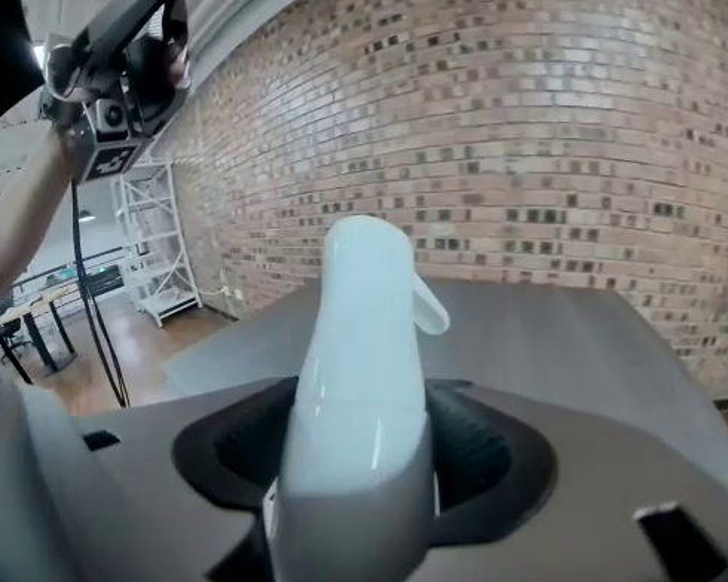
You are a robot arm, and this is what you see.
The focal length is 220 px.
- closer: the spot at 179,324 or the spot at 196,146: The spot at 196,146
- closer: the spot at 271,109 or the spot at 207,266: The spot at 271,109
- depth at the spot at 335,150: 0.95 m
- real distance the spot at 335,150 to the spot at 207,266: 2.01 m
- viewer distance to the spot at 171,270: 2.29 m
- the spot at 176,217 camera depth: 2.14 m
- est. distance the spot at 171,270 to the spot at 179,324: 0.70 m
